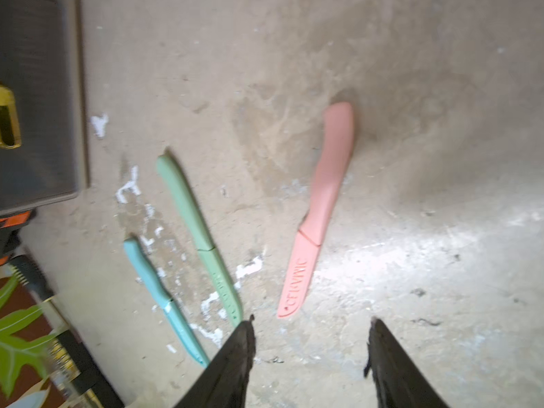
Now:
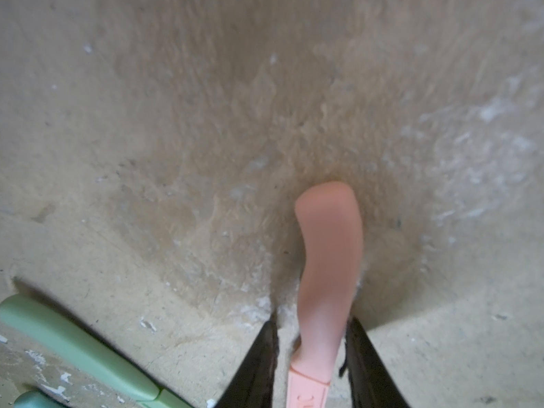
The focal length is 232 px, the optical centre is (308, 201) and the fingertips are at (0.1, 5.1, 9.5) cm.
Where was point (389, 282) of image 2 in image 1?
[365, 178]
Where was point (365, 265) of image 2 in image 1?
[354, 163]
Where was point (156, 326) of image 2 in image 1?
[229, 193]
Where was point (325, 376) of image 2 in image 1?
[318, 238]
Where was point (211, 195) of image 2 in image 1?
[286, 107]
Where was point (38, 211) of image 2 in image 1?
[199, 106]
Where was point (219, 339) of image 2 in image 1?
[261, 209]
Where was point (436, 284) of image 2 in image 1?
[391, 183]
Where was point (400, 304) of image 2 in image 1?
[370, 195]
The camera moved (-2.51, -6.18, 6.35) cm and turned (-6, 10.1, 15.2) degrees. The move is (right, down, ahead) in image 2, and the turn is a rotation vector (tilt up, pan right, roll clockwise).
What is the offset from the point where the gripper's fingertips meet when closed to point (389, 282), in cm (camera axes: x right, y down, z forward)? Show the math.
Same point in image 1: (365, 178)
Lens distortion: small
With the camera's turn undone = (365, 178) rotated by (6, -10.1, -15.2) degrees = (313, 145)
Disparity in y = 145 - 282 = -137 px
Pixels from centre = 145 - 201 = -56 px
Depth = (focal length * move down - pixels from centre * move ahead) / disparity = (232 * (-6.18) - (-56) * 6.35) / (-137) = (-1433.76 - (-355.6)) / (-137) = -1078.16 / (-137) = 7.9 cm
Right of the camera = (x - centre x) * depth / focal length = (389 - 308) * 7.9 / 232 = 2.8 cm
Down from the camera = (y - centre y) * depth / focal length = (282 - 201) * 7.9 / 232 = 2.8 cm
From the fingertips = (right, down, depth) - fingertips = (2.8, 2.8, 7.9) - (0.1, 5.1, 9.5) = (2.7, -2.3, -1.6) cm
Between the fingers? no
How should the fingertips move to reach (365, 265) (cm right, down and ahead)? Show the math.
Same point in image 1: (354, 163)
Lens distortion: small
With the camera's turn undone = (354, 163) rotated by (6, -10.1, -15.2) degrees = (299, 133)
Disparity in y = 133 - 265 = -132 px
Pixels from centre = 133 - 201 = -68 px
Depth = (focal length * move down - pixels from centre * move ahead) / disparity = (232 * (-6.18) - (-68) * 6.35) / (-132) = (-1433.76 - (-431.8)) / (-132) = -1001.96 / (-132) = 7.6 cm
Right of the camera = (x - centre x) * depth / focal length = (365 - 308) * 7.6 / 232 = 1.9 cm
Down from the camera = (y - centre y) * depth / focal length = (265 - 201) * 7.6 / 232 = 2.1 cm
From the fingertips = (right, down, depth) - fingertips = (1.9, 2.1, 7.6) - (0.1, 5.1, 9.5) = (1.8, -3.0, -1.9) cm
Between the fingers? no
